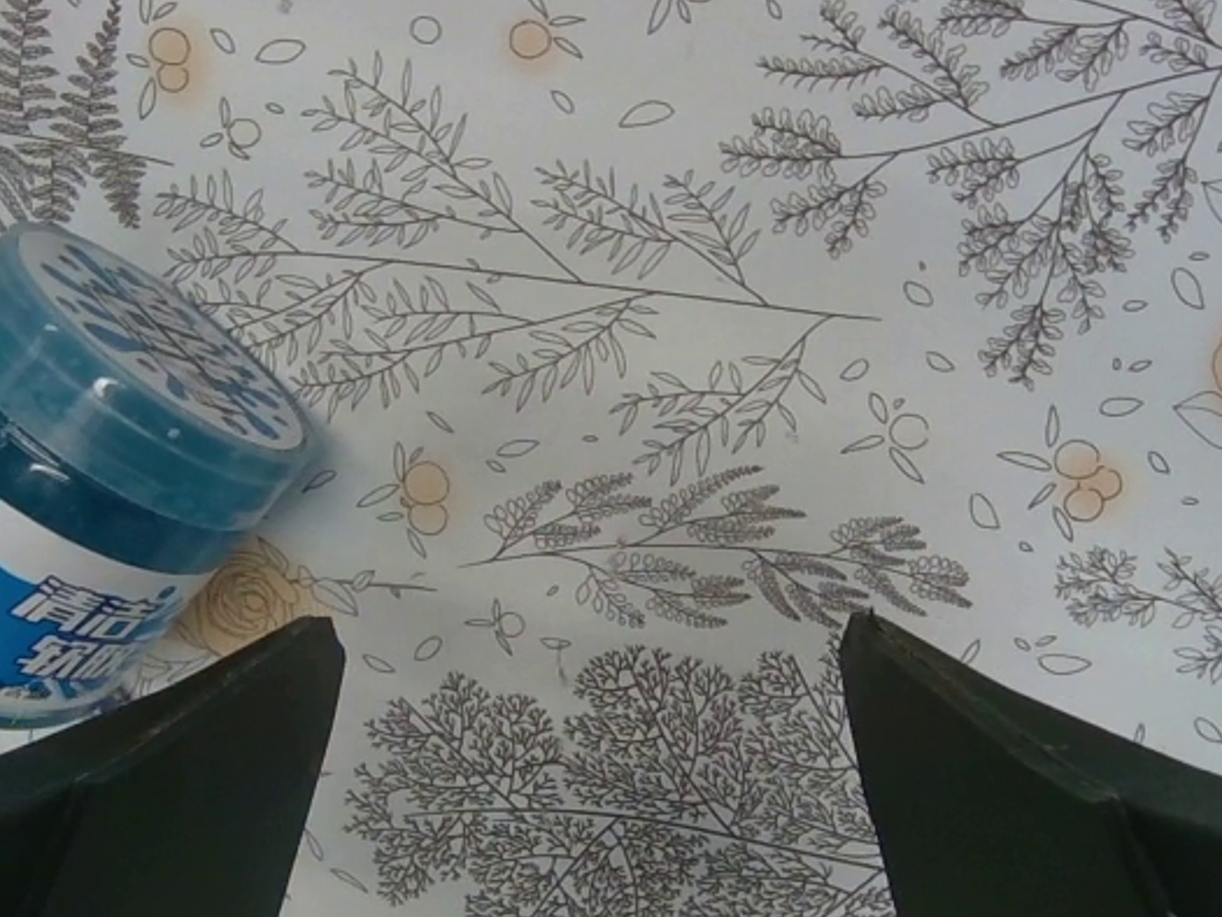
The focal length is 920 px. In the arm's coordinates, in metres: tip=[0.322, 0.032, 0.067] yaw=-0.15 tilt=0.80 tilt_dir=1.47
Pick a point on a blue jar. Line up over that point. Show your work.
Blue jar: at (70, 450)
Spot straight below the gripper: (603, 586)
Error right in the picture ~ -0.081 m
Error up in the picture ~ 0.031 m
Picture right, in the arm's axes = (cos(yaw), sin(yaw)) = (cos(-0.15), sin(-0.15)) = (0.989, -0.149)
Picture up, in the arm's axes = (-sin(yaw), cos(yaw)) = (0.149, 0.989)
Move = error right * picture right + error up * picture up = -0.081 * (0.989, -0.149) + 0.031 * (0.149, 0.989) = (-0.075, 0.043) m
New position = tip + move = (0.322, 0.032) + (-0.075, 0.043) = (0.247, 0.075) m
Distance to move = sqrt((-0.075)**2 + 0.043**2) = 0.086 m
Lined up already (within 0.02 m)? 0.086 >= 0.02, so no
